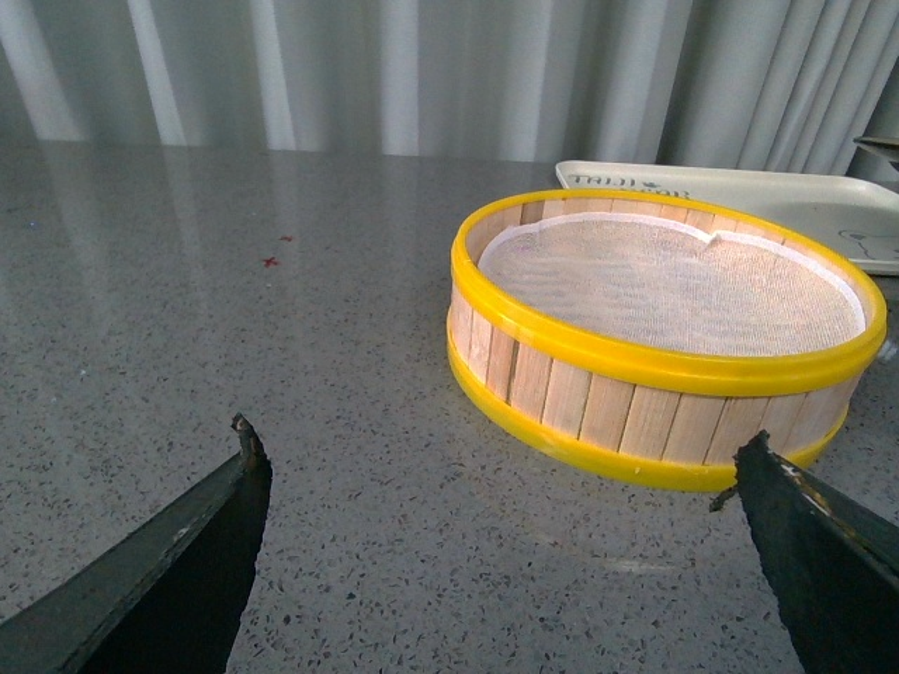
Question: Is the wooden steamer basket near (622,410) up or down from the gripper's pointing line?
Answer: down

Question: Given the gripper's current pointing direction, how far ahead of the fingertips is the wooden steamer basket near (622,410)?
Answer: 10.2 centimetres

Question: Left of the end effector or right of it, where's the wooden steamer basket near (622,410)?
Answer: right

